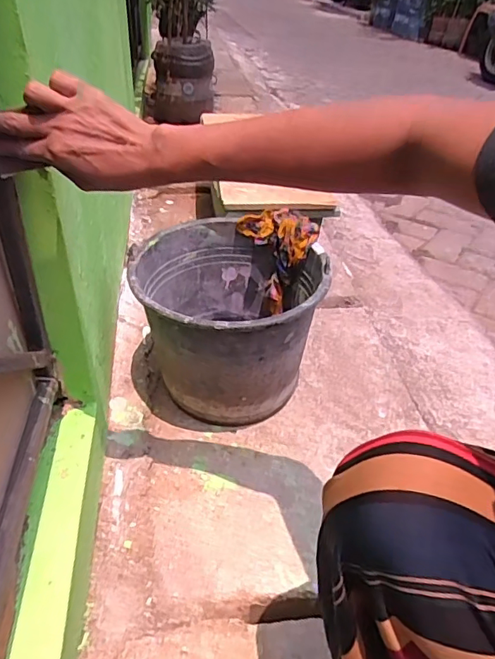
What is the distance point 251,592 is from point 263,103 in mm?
2535

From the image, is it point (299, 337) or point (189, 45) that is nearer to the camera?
point (299, 337)

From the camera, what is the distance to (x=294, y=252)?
0.83m

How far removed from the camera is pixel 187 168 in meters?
0.42

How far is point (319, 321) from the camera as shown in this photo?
1059 mm

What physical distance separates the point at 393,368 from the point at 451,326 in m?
0.28

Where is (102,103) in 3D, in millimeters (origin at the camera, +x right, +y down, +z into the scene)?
(-123, -192, 407)

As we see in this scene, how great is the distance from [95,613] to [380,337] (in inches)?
27.76

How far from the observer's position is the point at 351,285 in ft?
3.82

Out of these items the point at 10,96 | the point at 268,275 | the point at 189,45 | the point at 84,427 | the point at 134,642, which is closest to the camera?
the point at 10,96

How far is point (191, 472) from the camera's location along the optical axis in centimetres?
76.2

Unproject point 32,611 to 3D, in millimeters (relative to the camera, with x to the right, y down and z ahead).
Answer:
(-209, 273, 491)

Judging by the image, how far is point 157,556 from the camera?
660 mm

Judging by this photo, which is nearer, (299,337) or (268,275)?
(299,337)

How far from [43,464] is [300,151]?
48.8cm

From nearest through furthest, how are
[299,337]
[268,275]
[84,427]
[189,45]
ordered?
1. [84,427]
2. [299,337]
3. [268,275]
4. [189,45]

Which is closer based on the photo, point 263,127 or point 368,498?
point 368,498

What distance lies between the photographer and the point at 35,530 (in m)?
0.55

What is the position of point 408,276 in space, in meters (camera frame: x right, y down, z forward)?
(0.420, -0.141, 1.306)

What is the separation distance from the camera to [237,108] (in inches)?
97.50

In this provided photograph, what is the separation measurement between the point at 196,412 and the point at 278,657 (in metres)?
0.35

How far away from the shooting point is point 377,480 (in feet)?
1.05

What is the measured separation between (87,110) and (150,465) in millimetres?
530
